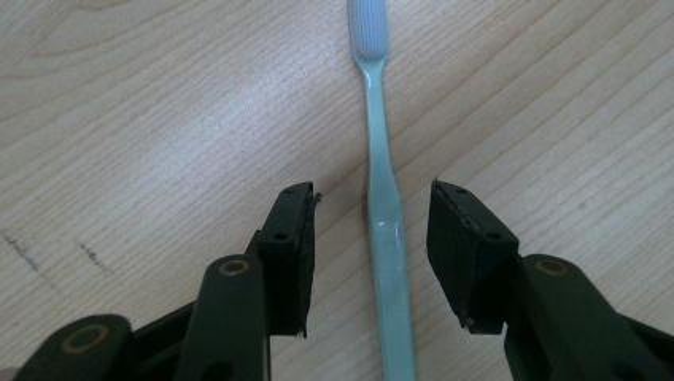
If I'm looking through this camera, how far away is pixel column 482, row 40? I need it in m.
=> approx. 0.120 m
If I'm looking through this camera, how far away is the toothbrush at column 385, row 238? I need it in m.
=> approx. 0.130 m
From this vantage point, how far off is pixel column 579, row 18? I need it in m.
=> approx. 0.119 m
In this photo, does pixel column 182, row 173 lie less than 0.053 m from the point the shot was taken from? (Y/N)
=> N
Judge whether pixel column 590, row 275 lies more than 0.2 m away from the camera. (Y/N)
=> N
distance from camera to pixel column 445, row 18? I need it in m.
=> approx. 0.119 m
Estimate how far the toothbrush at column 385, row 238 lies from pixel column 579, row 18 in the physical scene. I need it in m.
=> approx. 0.103 m
